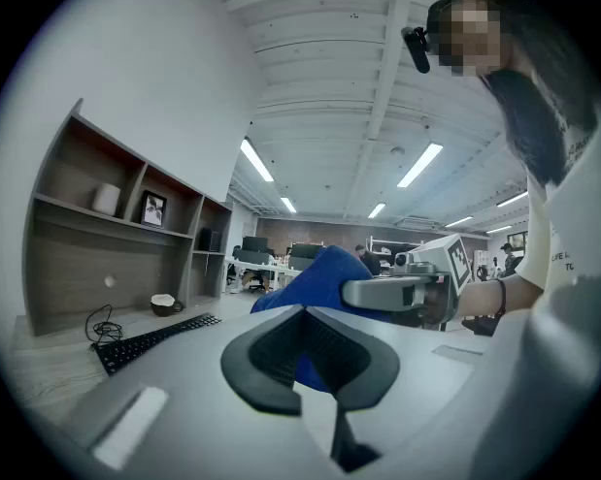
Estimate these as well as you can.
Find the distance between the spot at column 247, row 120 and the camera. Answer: Looks like 1060 mm.
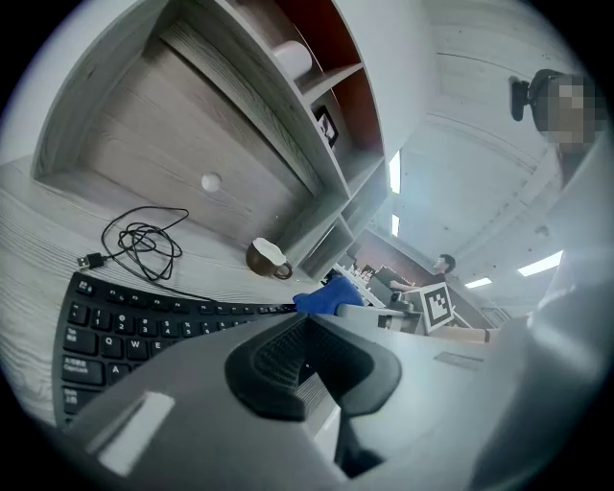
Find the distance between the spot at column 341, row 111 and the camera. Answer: Looks like 371 mm.
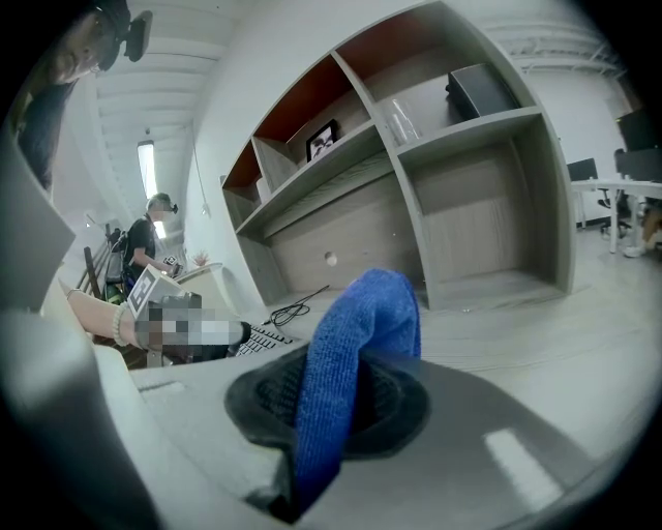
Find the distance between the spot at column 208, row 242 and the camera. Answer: Looks like 1606 mm.
